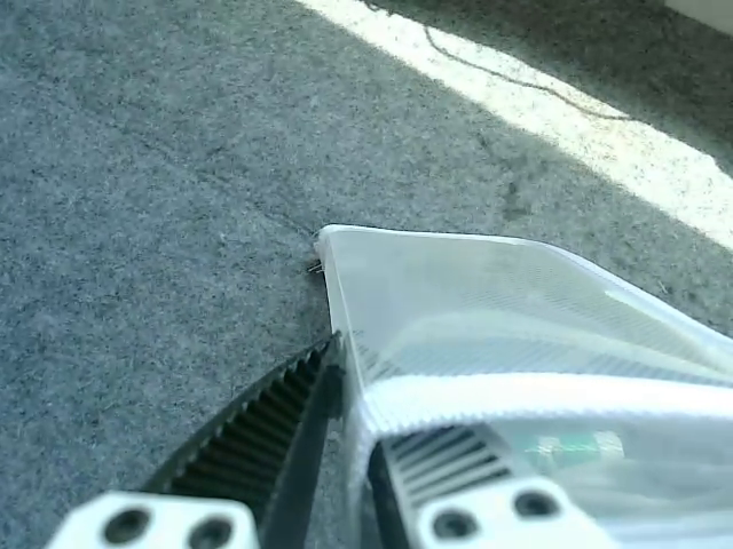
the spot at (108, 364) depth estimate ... 26.2 centimetres
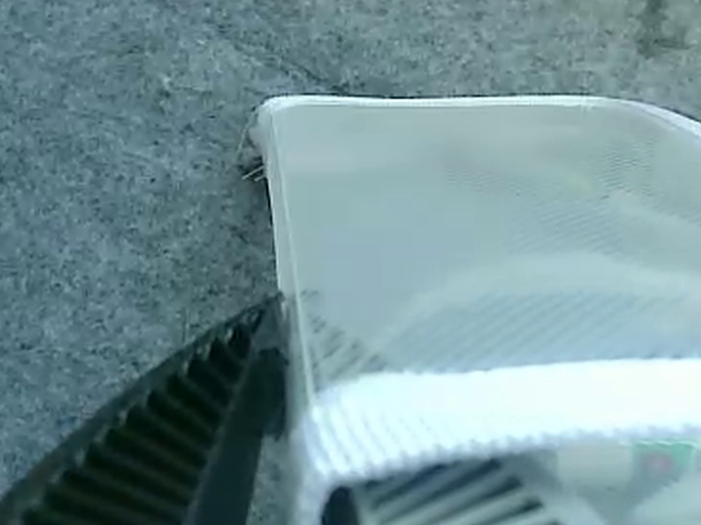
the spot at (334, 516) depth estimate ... 9.4 centimetres
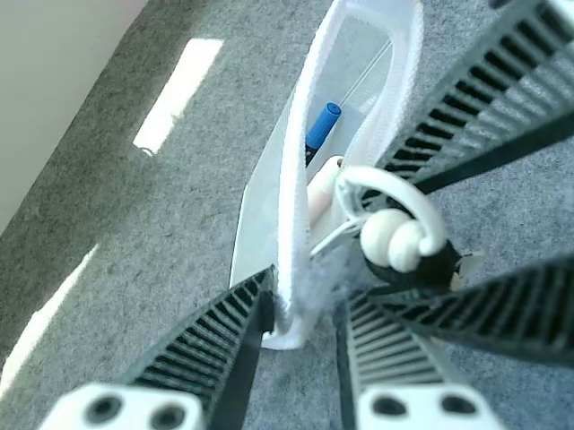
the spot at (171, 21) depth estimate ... 47.6 centimetres
